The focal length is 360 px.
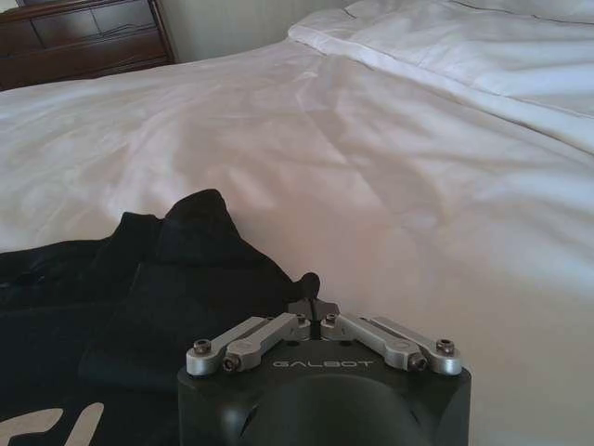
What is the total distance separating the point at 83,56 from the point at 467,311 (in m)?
2.811

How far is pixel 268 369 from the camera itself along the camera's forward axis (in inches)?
4.77

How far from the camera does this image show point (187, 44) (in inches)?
110.90

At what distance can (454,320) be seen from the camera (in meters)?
0.208

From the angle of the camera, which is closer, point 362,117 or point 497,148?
point 497,148

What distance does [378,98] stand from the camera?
51.9 cm

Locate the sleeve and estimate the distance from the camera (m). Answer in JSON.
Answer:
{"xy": [200, 246], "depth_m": 0.272}

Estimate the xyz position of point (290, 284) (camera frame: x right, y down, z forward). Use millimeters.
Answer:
(-1, 41, 251)

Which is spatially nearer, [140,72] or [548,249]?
[548,249]

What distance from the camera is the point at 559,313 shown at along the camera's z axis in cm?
19.9

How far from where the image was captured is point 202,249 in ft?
0.890

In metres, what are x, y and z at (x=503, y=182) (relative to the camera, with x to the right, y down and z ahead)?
(0.174, -0.036, 0.298)

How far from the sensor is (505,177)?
0.302m

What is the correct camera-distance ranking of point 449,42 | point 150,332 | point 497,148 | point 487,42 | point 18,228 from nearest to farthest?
1. point 150,332
2. point 497,148
3. point 18,228
4. point 487,42
5. point 449,42

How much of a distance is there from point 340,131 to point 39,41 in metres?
2.624

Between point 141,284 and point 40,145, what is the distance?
0.491 metres

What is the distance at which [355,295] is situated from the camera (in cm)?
23.8

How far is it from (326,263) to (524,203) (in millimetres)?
158
